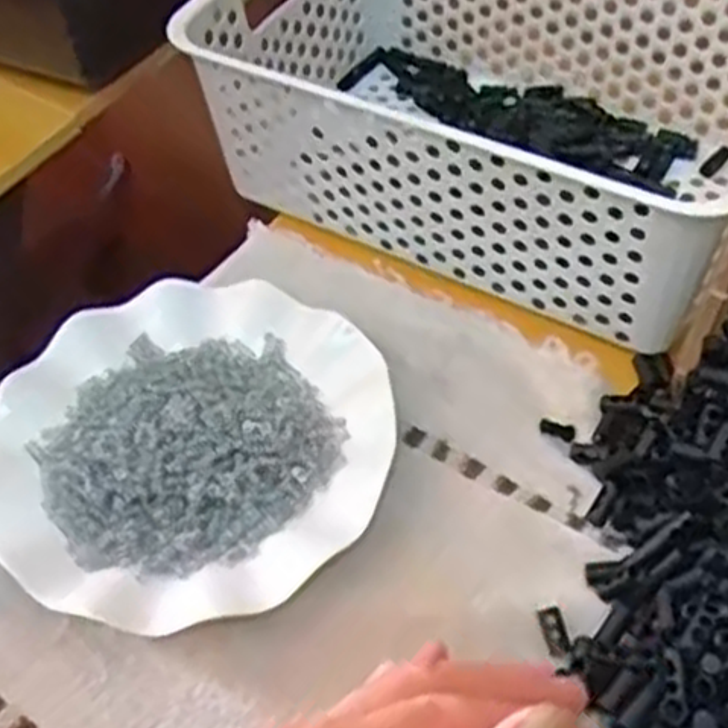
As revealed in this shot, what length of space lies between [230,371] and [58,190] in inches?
23.28

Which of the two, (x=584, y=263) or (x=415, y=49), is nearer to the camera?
(x=584, y=263)

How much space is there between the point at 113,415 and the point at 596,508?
0.22 m

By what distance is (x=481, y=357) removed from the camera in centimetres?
51.3

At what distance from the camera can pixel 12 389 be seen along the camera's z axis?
483 mm

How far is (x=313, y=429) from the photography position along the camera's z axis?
1.537 ft

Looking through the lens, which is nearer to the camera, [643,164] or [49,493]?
[49,493]

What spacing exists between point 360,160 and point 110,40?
191 millimetres

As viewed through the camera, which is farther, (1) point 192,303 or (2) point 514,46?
(2) point 514,46

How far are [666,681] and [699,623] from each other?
0.080 ft

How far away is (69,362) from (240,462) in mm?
111

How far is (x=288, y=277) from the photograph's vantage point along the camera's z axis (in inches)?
22.16

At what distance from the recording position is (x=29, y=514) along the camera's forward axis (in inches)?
17.40

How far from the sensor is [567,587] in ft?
1.42

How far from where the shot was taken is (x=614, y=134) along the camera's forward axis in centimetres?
61.2

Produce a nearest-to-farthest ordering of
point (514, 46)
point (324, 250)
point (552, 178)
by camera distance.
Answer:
point (552, 178) < point (324, 250) < point (514, 46)

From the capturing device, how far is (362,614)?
1.360 feet

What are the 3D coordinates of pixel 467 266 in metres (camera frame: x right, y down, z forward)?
(0.054, -0.051, 0.528)

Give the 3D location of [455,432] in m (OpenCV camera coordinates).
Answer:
(0.043, 0.032, 0.485)

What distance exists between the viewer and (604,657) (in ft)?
1.30

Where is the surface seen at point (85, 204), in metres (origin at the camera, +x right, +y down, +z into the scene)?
(-0.294, -0.168, 1.062)

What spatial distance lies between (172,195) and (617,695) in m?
0.98

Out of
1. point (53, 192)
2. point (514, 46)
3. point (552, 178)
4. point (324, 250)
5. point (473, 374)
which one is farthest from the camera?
point (53, 192)
